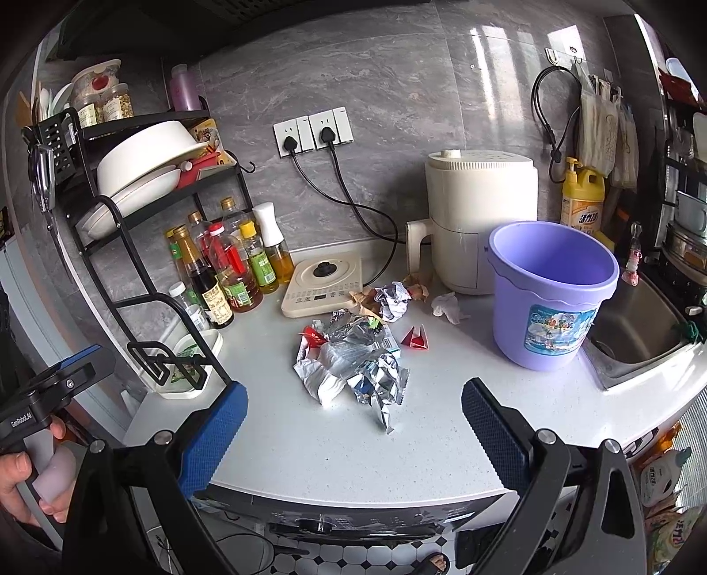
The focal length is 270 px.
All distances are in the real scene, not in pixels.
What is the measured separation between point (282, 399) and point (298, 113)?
0.592 metres

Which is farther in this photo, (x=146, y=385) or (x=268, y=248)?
(x=268, y=248)

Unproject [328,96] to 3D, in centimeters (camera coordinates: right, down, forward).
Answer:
(-5.6, -46.0, 47.4)

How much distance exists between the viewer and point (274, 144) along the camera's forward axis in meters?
0.546

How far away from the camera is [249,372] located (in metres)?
0.446

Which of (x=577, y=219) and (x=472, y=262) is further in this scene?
(x=577, y=219)

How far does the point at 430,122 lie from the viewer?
0.494m

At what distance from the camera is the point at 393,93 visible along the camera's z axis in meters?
0.462

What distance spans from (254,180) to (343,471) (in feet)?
2.126

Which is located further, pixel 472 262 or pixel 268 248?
pixel 268 248

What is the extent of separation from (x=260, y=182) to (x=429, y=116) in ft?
1.434

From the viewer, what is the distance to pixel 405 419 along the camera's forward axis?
322 millimetres

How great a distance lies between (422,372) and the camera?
37.9 centimetres

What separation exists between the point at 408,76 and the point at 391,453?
0.695 meters

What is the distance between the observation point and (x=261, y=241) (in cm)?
60.7

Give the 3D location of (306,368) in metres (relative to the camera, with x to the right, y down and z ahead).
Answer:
(-0.074, 0.102, 0.417)

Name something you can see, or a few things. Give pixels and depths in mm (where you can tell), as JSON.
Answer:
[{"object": "purple bucket", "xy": [552, 297], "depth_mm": 229}, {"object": "trash", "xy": [353, 361]}, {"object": "counter", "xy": [442, 425], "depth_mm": 303}]

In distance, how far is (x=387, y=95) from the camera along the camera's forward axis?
0.465 m
